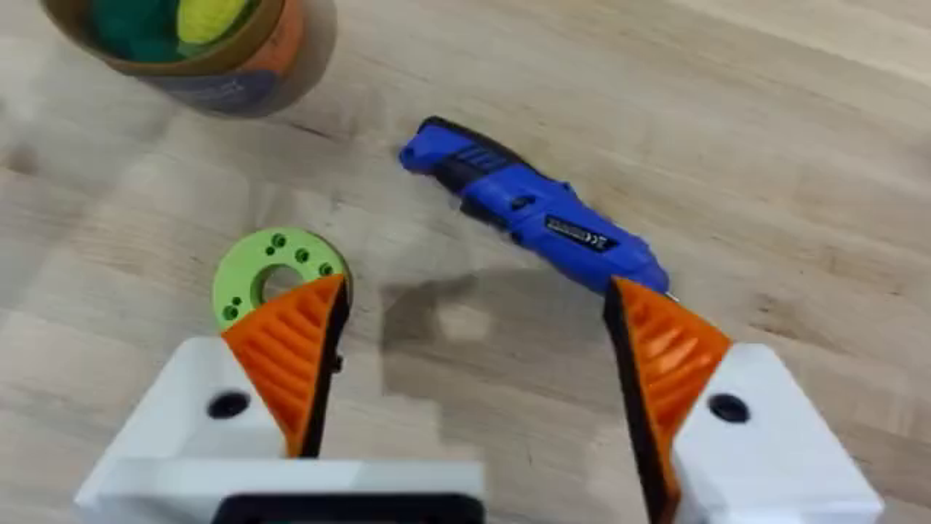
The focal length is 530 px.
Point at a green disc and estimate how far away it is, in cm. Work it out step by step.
Pixel: (272, 248)
Opposite edges: (212, 291), (332, 246)
Size in pixels = √((332 - 212)² + (291 - 246)²) = 128 px
Real size ≈ 8.5 cm
Distance from the camera = focal length × real size / size in pixels = 530 × 8.5 / 128 = 35.2 cm
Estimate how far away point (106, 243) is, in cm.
37.3
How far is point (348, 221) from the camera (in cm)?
38.7
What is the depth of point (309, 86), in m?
0.39
